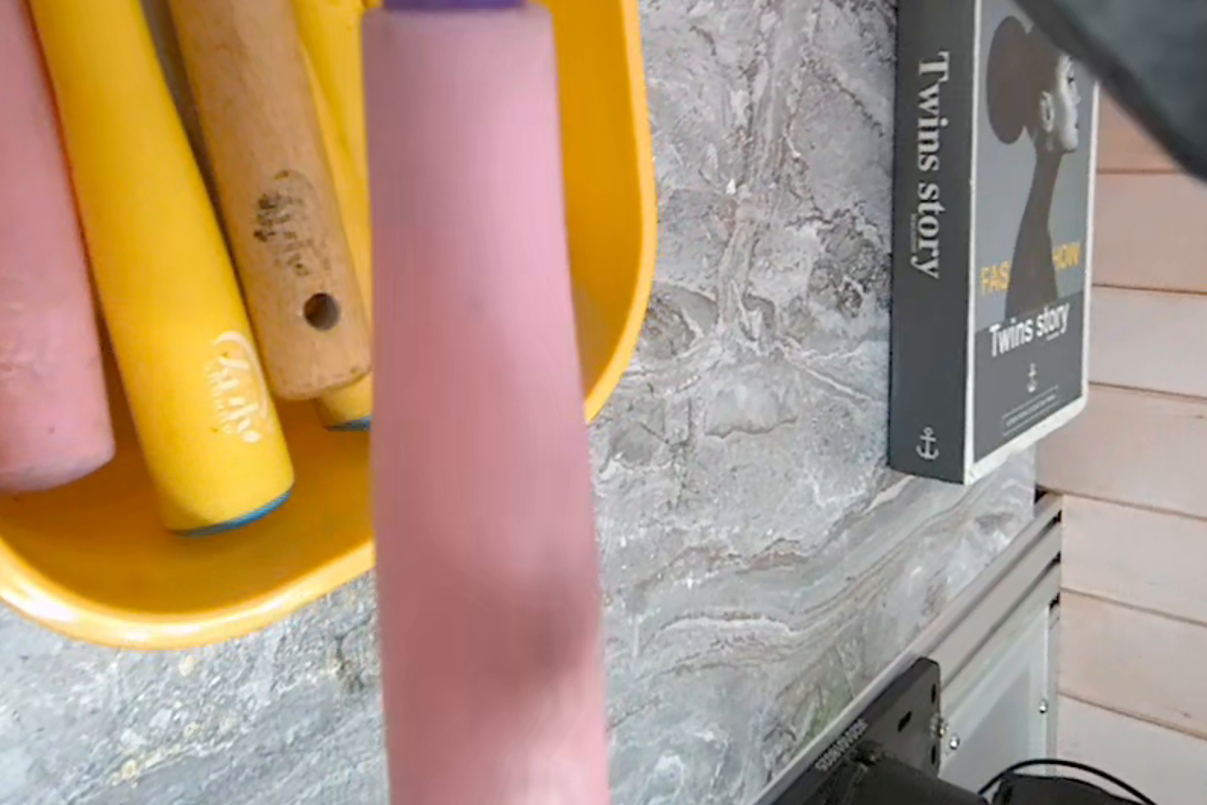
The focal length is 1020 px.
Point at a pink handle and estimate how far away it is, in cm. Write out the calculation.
Position in the image: (479, 458)
Edge pixels: (374, 522), (594, 510)
Apparent size = sqrt((594 - 374)**2 + (522 - 510)**2) = 220 px
Physical size ~ 1.9 cm
Distance = focal length * physical size / apparent size = 1020 * 1.9 / 220 = 8.8 cm
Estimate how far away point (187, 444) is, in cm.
18.4
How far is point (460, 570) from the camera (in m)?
0.088
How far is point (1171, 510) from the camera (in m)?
0.675
